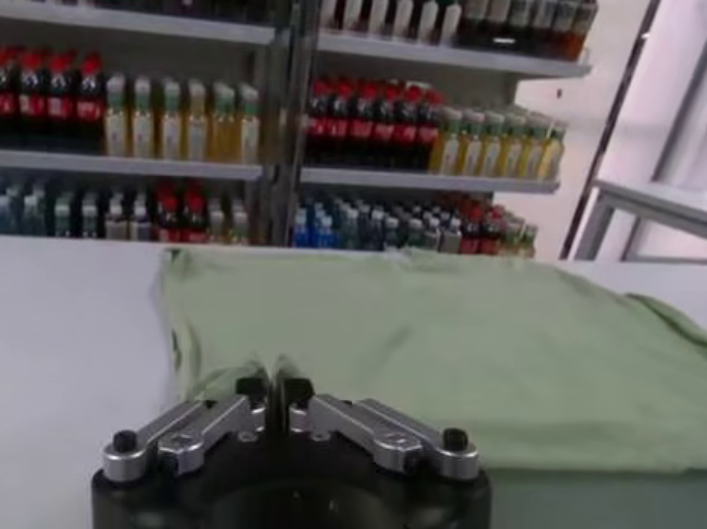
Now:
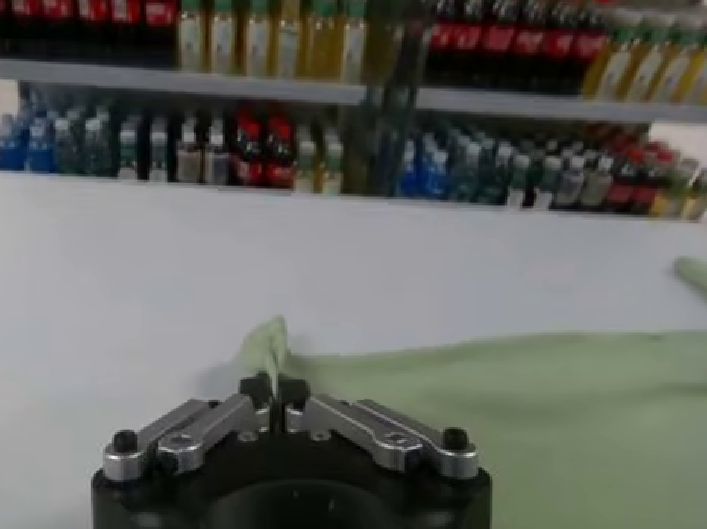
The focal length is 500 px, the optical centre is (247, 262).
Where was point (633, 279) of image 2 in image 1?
[388, 285]
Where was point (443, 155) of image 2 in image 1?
[329, 219]
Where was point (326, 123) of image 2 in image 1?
[234, 196]
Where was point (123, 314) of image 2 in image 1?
[74, 309]
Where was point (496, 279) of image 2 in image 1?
[304, 287]
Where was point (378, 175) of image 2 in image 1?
[278, 237]
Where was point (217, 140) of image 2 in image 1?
[141, 211]
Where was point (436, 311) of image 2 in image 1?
[261, 304]
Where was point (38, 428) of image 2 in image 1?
[32, 356]
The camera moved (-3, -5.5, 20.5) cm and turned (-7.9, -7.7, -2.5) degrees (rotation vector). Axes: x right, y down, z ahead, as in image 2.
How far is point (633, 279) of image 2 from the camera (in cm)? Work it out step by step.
Match in image 1: (388, 285)
Lens distortion: small
Corrected for the turn = (388, 285) rotated by (7.9, 7.7, 2.5) degrees = (465, 223)
Disparity in x = 465 − 633 = -168 px
Pixels from centre = 465 − 247 = 218 px
Depth = (focal length × move right − pixels from centre × move ahead) ÷ disparity = (500 × (-3) − 218 × 20.5) ÷ (-168) = (-1500 − 4469) ÷ (-168) = -5969 ÷ (-168) = 35.5 cm
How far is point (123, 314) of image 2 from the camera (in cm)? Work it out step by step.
Match in image 1: (74, 309)
Lens distortion: small
Corrected for the turn = (74, 309) rotated by (7.9, 7.7, 2.5) degrees = (146, 234)
Disparity in y = 234 − 314 = -80 px
Pixels from centre = 234 − 262 = -28 px
Depth = (focal length × move down − pixels from centre × move ahead) ÷ disparity = (500 × (-5.5) − (-28) × 20.5) ÷ (-80) = (-2750 − (-574)) ÷ (-80) = -2176 ÷ (-80) = 27.2 cm
